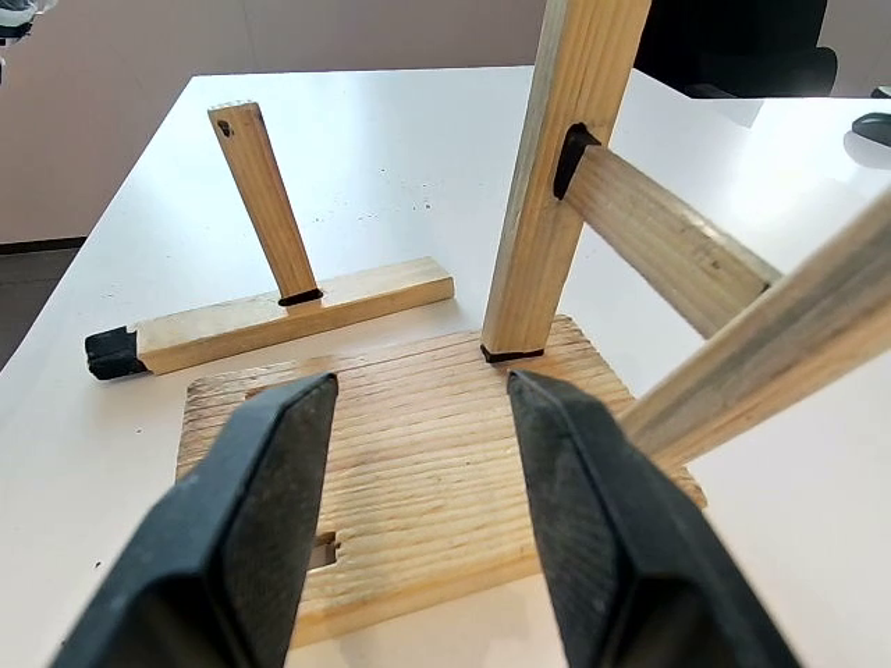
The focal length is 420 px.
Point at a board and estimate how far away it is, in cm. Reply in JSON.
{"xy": [425, 522], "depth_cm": 17.6}
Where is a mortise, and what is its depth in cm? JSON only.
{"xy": [326, 557], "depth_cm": 17.3}
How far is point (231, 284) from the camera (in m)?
0.327
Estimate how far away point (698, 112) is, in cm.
60.1
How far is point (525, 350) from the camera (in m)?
0.240
